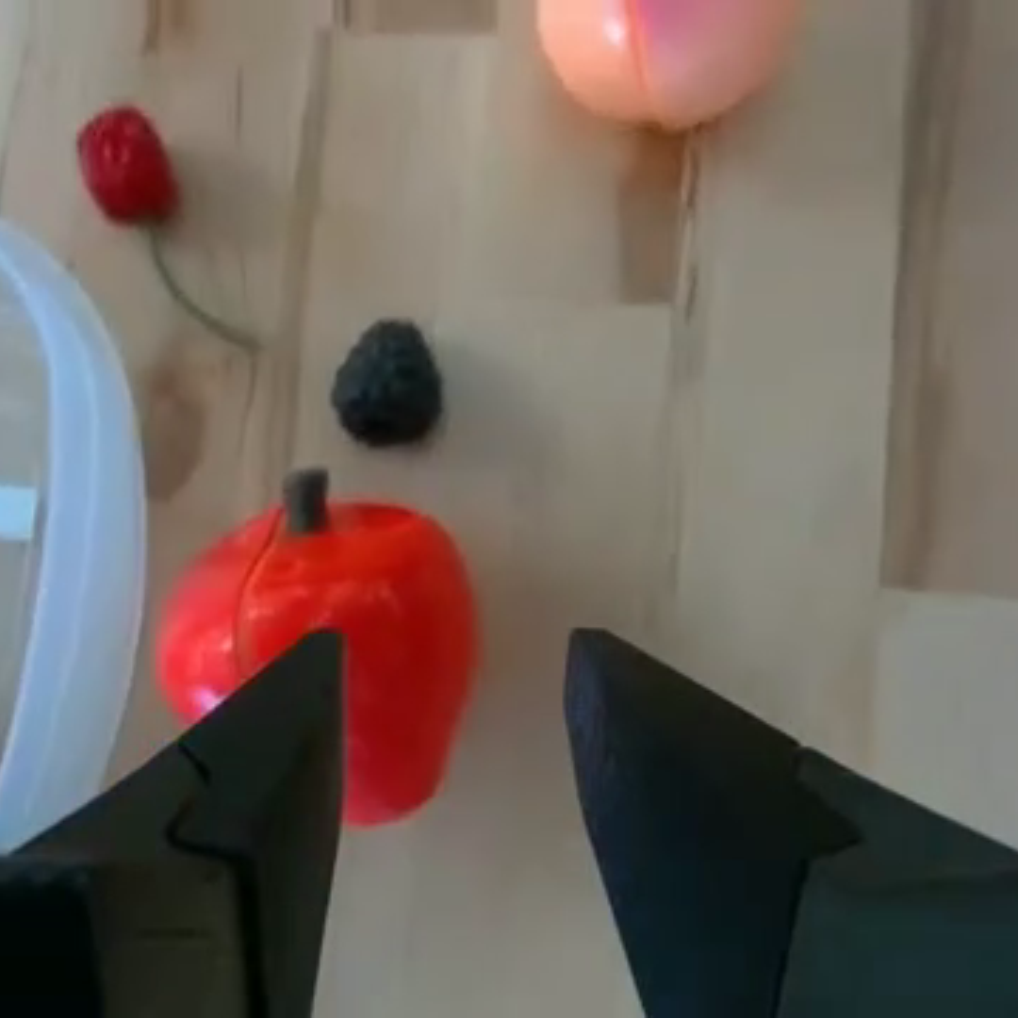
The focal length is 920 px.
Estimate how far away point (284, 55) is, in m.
0.22
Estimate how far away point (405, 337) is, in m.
0.19
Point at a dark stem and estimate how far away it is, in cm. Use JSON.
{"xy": [315, 484], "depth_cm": 14.8}
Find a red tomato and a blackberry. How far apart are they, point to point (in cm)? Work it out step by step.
Red tomato: at (346, 566), depth ≈ 13.9 cm
Blackberry: at (385, 385), depth ≈ 18.7 cm
Difference in the image plane ≈ 3.5 cm
Depth difference = 18.7 - 13.9 = 4.8 cm
Straight-line distance = √(difference in the image plane² + depth difference²) = √(3.5² + 4.8²) = 5.9 cm
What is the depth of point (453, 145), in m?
0.21
